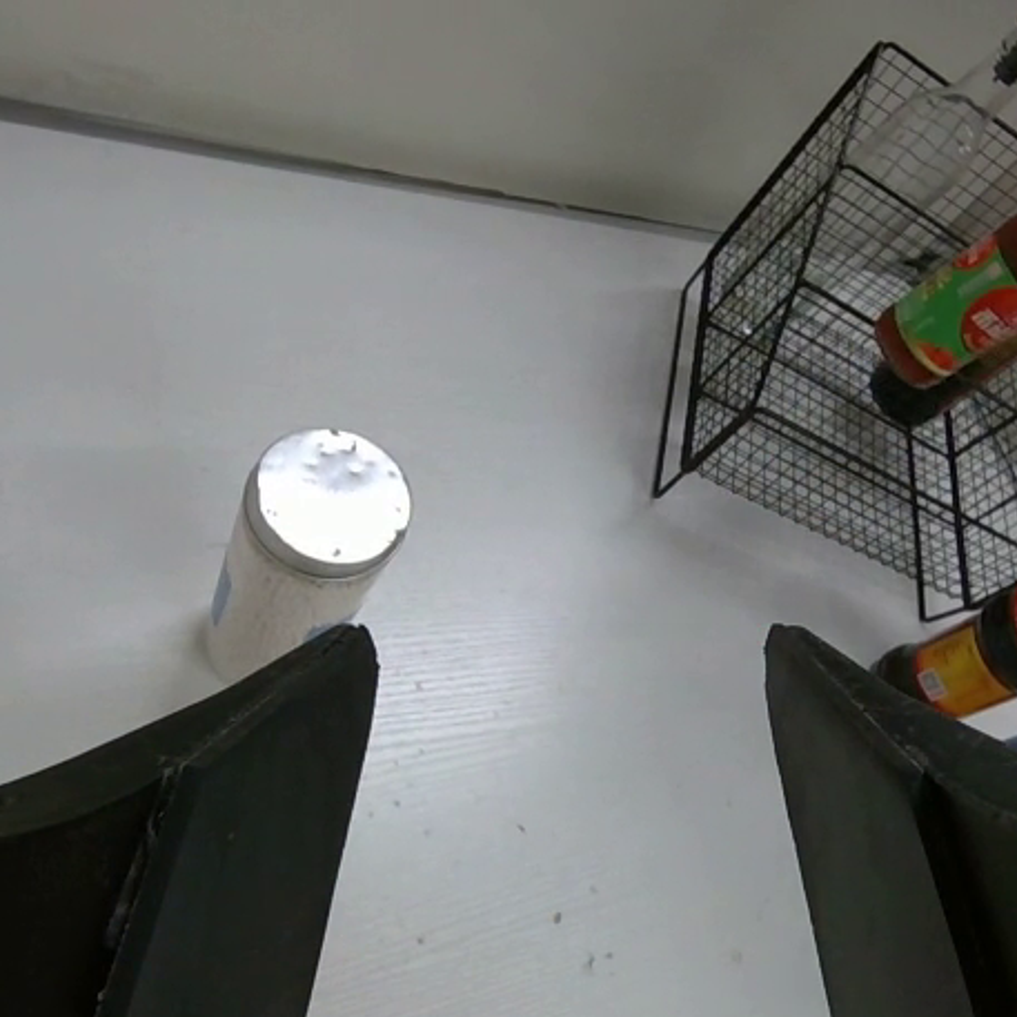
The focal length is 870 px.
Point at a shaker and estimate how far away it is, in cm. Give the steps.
Position in the image: (308, 546)
Edges: (230, 539), (373, 582)
Size in pixels = √((373 − 230)² + (582 − 539)²) = 149 px
Actual size ≈ 5.2 cm
Distance = focal length × actual size / size in pixels = 870 × 5.2 / 149 = 30.4 cm
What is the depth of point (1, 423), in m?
0.402
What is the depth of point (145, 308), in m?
0.466
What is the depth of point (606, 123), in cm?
65.2
